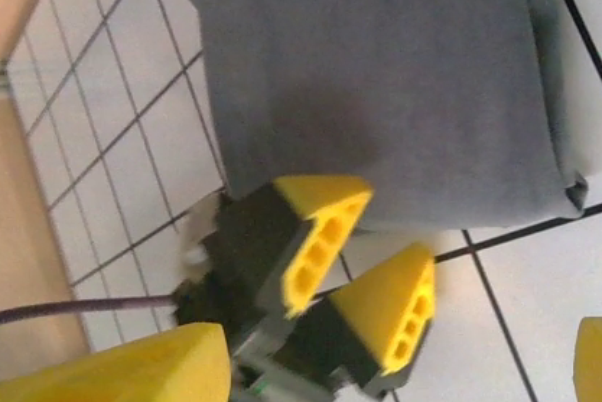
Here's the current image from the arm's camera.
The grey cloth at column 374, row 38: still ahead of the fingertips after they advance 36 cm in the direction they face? no
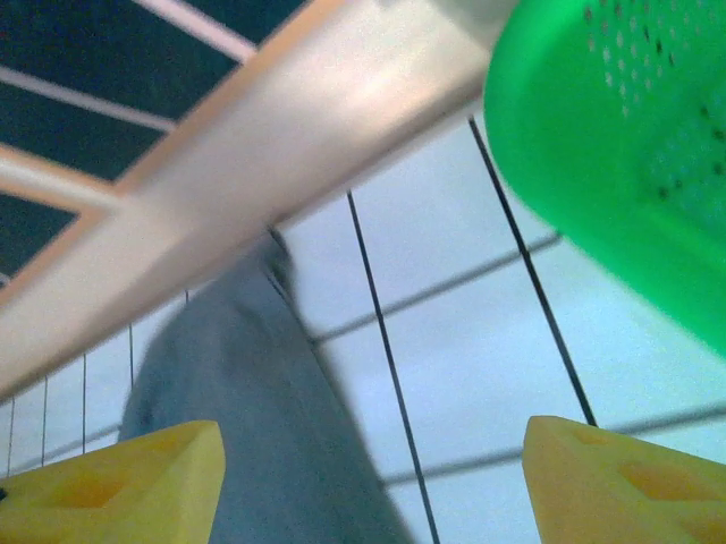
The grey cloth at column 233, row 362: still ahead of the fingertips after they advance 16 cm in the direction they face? yes
